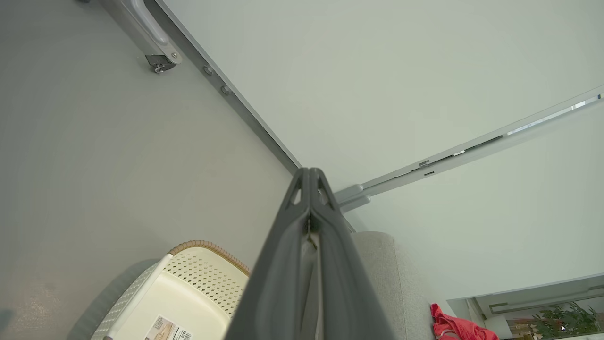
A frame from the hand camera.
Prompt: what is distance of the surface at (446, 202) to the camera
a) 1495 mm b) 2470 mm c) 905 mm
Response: c) 905 mm

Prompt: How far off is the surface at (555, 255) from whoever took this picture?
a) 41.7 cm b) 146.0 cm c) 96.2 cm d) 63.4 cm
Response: c) 96.2 cm

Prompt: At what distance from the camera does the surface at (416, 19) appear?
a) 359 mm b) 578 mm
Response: b) 578 mm

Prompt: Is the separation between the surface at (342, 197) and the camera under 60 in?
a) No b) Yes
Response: b) Yes

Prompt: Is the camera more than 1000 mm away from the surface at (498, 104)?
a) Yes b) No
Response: b) No

